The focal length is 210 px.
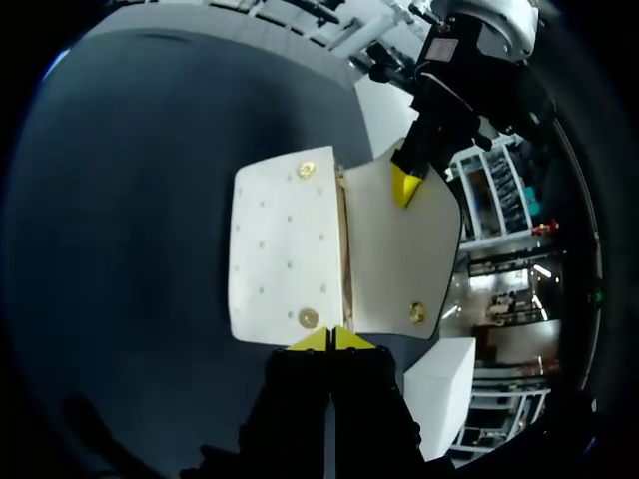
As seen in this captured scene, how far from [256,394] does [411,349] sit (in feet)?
1.467

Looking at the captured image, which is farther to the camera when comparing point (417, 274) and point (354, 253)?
point (354, 253)

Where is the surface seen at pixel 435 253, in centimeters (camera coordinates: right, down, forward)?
(8.3, 0.4, 15.1)

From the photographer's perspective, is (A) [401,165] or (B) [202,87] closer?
(A) [401,165]

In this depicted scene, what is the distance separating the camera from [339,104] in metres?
0.509

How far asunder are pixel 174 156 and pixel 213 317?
0.229 metres

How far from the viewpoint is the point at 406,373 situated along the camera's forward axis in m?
0.479

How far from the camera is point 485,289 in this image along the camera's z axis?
3.459 m

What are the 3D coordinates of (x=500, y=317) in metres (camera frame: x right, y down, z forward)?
(3.457, 1.400, 3.088)

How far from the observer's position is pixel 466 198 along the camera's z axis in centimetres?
228.6

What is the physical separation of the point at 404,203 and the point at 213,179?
252 millimetres

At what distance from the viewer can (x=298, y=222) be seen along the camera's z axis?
20.0cm

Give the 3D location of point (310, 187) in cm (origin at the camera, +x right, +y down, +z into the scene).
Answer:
(-1.9, -6.1, 20.3)

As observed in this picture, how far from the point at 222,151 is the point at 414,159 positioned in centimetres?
27.3

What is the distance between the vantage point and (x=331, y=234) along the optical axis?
0.617 feet

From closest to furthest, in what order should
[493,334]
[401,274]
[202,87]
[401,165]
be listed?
[401,165] < [401,274] < [202,87] < [493,334]

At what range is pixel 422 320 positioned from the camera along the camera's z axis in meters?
0.156

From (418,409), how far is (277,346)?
0.467 m

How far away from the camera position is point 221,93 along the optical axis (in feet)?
0.896

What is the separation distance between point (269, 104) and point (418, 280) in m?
0.415

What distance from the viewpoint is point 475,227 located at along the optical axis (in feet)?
6.987

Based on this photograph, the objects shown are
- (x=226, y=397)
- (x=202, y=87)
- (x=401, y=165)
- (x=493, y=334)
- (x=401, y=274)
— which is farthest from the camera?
(x=493, y=334)

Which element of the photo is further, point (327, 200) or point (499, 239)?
point (499, 239)
